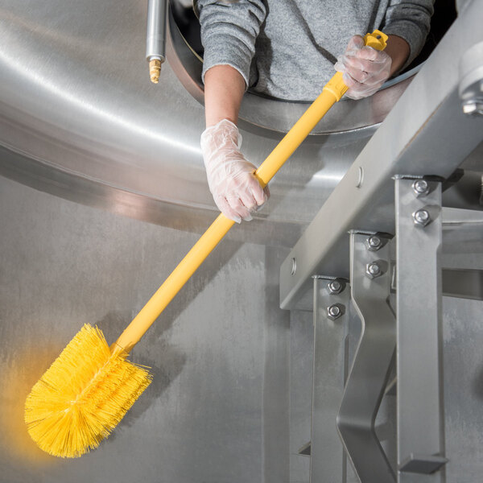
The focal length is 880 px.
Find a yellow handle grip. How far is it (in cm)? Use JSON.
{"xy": [223, 221], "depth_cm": 132.7}
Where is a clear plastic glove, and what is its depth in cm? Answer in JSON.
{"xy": [231, 173], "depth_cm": 128.5}
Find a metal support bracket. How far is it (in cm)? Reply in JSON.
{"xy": [419, 331], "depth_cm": 106.7}
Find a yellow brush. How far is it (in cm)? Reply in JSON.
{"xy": [105, 369], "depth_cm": 134.4}
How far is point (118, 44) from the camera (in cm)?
142.6
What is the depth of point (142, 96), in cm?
147.0
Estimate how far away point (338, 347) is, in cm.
137.5
